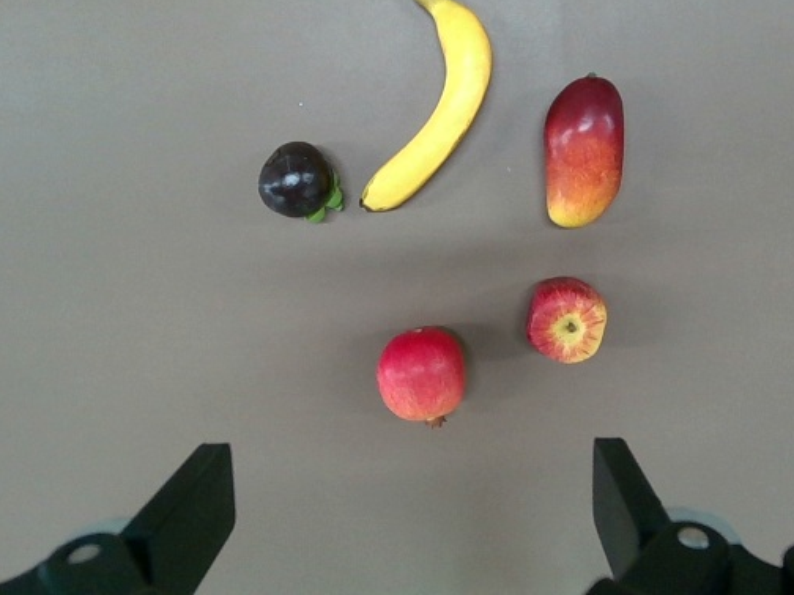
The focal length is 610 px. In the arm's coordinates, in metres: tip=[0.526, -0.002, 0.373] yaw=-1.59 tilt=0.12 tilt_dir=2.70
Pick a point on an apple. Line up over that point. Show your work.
Apple: pixel (567, 315)
Where the gripper would land: (465, 208)
Gap right in the picture ≈ 0.083 m
Gap up in the picture ≈ -0.077 m
Picture right, in the arm's axes = (cos(yaw), sin(yaw)) = (cos(-1.59), sin(-1.59)) = (-0.019, -1.000)
Picture up, in the arm's axes = (-sin(yaw), cos(yaw)) = (1.000, -0.019)
Move = gap right * picture right + gap up * picture up = 0.083 * (-0.019, -1.000) + (-0.077) * (1.000, -0.019) = (-0.079, -0.082) m
Goal = tip + move = (0.526, -0.002) + (-0.079, -0.082) = (0.447, -0.084) m
Length of the move = sqrt((-0.079)^2 + (-0.082)^2) = 0.114 m
Lined up to begin with (within 0.02 m)? 0.114 >= 0.02, so no
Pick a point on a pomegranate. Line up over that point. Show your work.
Pomegranate: pixel (421, 367)
Where the gripper would land: (465, 208)
Gap right in the picture ≈ -0.036 m
Gap up in the picture ≈ -0.121 m
Picture right, in the arm's axes = (cos(yaw), sin(yaw)) = (cos(-1.59), sin(-1.59)) = (-0.019, -1.000)
Picture up, in the arm's axes = (-sin(yaw), cos(yaw)) = (1.000, -0.019)
Move = gap right * picture right + gap up * picture up = -0.036 * (-0.019, -1.000) + (-0.121) * (1.000, -0.019) = (-0.120, 0.038) m
Goal = tip + move = (0.526, -0.002) + (-0.120, 0.038) = (0.406, 0.036) m
Length of the move = sqrt((-0.120)^2 + 0.038^2) = 0.126 m
Lined up to begin with (within 0.02 m)? 0.126 >= 0.02, so no
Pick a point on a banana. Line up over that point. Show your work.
Banana: pixel (467, 48)
Where the gripper would land: (465, 208)
Gap right in the picture ≈ 0.003 m
Gap up in the picture ≈ 0.133 m
Picture right, in the arm's axes = (cos(yaw), sin(yaw)) = (cos(-1.59), sin(-1.59)) = (-0.019, -1.000)
Picture up, in the arm's axes = (-sin(yaw), cos(yaw)) = (1.000, -0.019)
Move = gap right * picture right + gap up * picture up = 0.003 * (-0.019, -1.000) + 0.133 * (1.000, -0.019) = (0.133, -0.006) m
Goal = tip + move = (0.526, -0.002) + (0.133, -0.006) = (0.659, -0.008) m
Length of the move = sqrt(0.133^2 + (-0.006)^2) = 0.133 m
Lined up to begin with (within 0.02 m)? 0.133 >= 0.02, so no
